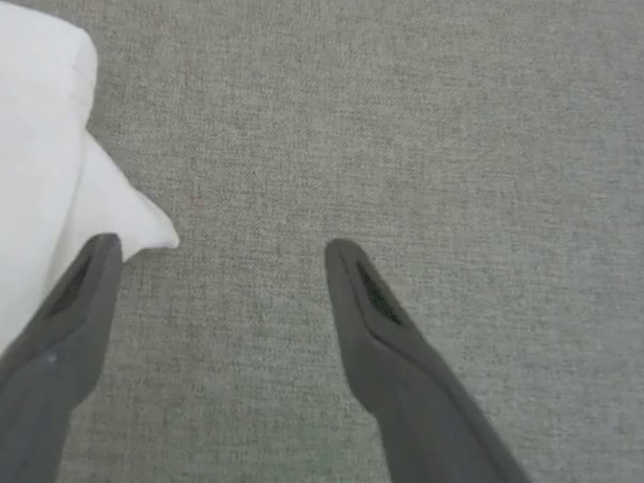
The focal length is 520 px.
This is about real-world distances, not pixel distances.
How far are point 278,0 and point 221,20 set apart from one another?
20 mm

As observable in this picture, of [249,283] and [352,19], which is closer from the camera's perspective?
[249,283]

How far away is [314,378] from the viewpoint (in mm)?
128

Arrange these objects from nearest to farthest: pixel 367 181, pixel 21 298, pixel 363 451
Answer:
pixel 21 298 → pixel 363 451 → pixel 367 181

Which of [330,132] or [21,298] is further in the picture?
[330,132]

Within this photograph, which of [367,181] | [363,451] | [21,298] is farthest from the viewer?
[367,181]

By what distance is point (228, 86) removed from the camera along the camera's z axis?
0.147m

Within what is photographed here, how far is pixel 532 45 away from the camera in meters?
0.178

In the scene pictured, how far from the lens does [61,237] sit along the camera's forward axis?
10.7 cm

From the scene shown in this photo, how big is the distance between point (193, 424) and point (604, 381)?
0.350ft

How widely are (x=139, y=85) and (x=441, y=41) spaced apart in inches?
3.78

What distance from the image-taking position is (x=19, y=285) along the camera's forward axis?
10.2 cm

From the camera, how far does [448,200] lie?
0.154 metres

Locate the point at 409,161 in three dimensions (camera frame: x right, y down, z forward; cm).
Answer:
(2.4, -2.3, 15.4)

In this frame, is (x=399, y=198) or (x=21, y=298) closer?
(x=21, y=298)

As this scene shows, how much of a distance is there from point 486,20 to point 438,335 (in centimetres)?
10.4

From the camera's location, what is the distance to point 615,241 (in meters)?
0.164

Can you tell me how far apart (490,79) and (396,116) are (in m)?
0.035

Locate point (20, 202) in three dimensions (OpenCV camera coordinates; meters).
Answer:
(-0.067, -0.008, 0.103)

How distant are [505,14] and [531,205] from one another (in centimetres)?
6.7

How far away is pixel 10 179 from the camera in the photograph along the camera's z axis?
4.06 inches

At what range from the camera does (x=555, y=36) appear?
18.1cm

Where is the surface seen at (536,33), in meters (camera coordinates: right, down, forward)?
(0.069, -0.068, 0.180)
